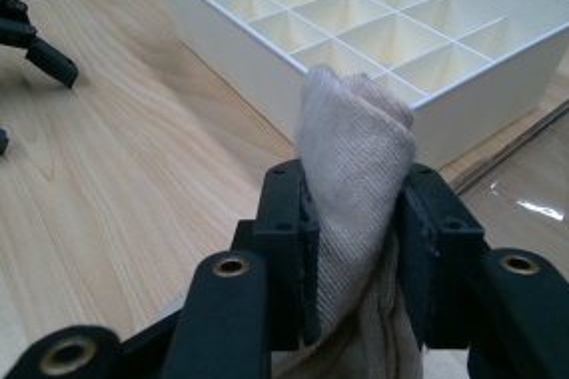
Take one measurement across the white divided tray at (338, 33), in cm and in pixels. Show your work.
Actual span ≈ 29.5 cm
Endpoints: (170, 0), (550, 75)
Span in the image = √((550 − 170)² + (75 − 0)²) = 387 px
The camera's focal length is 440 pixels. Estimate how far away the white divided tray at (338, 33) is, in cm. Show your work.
Depth = focal length × actual span / span in the image = 440 × 29.5 / 387 = 33.5 cm
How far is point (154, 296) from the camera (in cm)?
22.4
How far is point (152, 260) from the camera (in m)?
0.240
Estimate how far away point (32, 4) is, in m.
0.480
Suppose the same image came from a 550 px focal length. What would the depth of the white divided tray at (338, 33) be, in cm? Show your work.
Depth = focal length × actual span / span in the image = 550 × 29.5 / 387 = 41.9 cm
